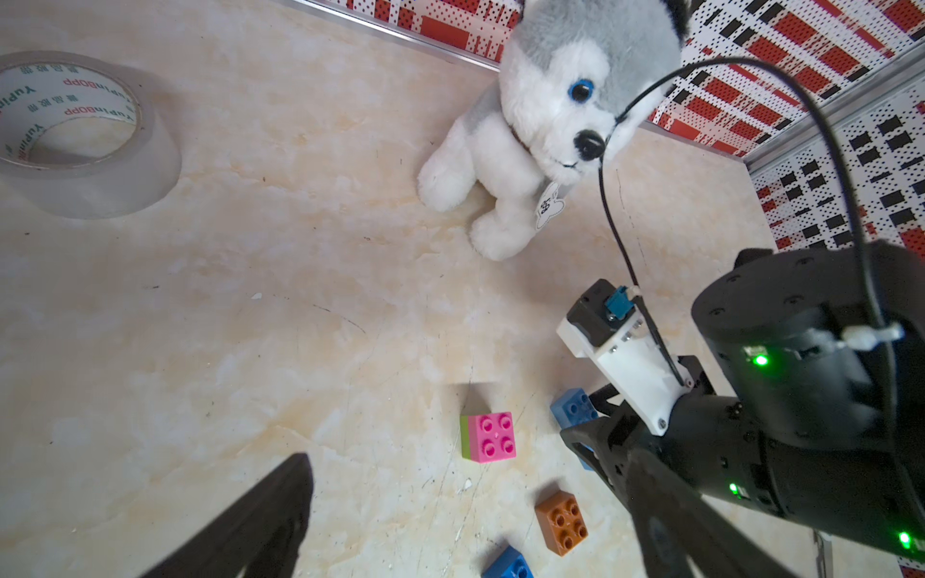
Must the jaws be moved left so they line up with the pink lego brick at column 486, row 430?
No
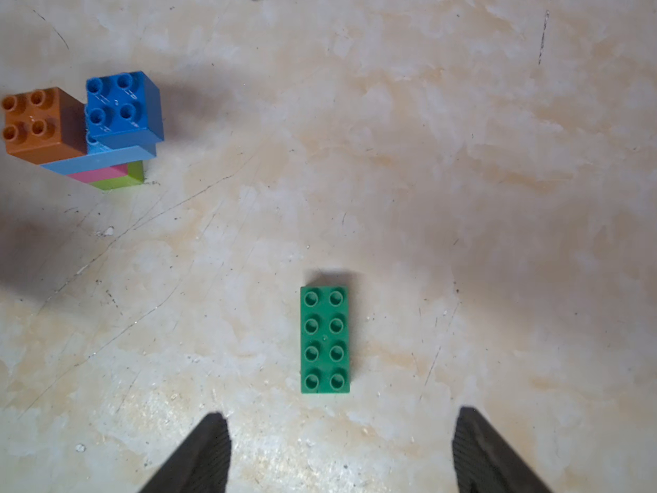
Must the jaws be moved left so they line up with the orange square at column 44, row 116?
Yes
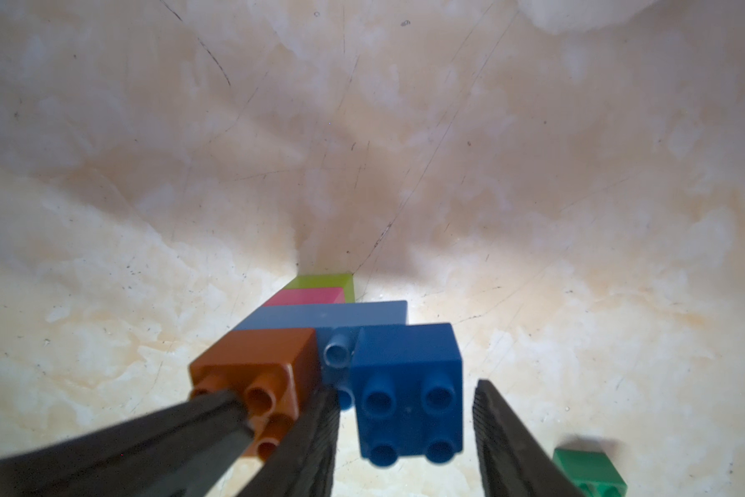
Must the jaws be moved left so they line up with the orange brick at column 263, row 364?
Yes
